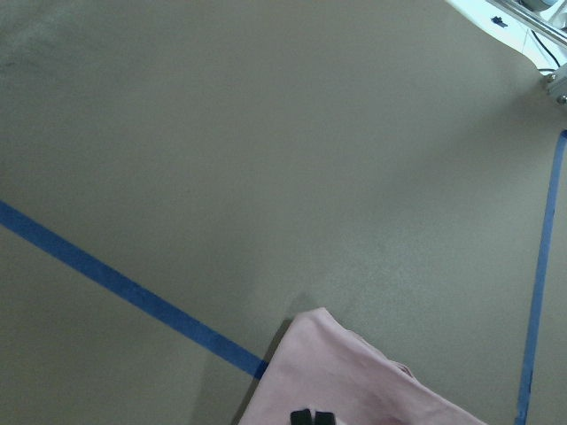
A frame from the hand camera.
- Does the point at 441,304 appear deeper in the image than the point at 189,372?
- Yes
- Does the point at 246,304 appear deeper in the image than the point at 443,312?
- No
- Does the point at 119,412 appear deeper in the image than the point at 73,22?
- No
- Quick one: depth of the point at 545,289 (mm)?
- 327 mm
